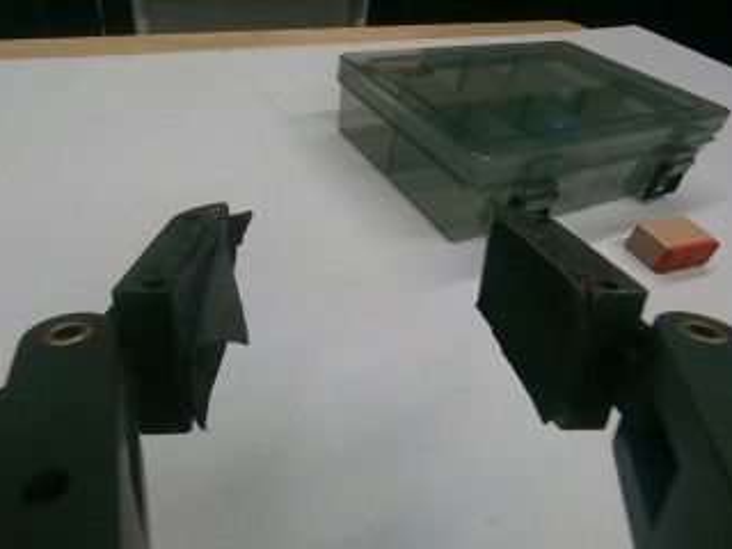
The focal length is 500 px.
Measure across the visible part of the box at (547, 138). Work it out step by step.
Actual span ≈ 21.3 cm
Endpoints: (359, 149), (720, 129)
Apparent span = √((720 - 359)² + (149 - 129)²) = 362 px
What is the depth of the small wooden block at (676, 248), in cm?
25.8
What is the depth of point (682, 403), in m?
0.063
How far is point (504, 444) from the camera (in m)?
0.168
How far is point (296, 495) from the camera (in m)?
0.147
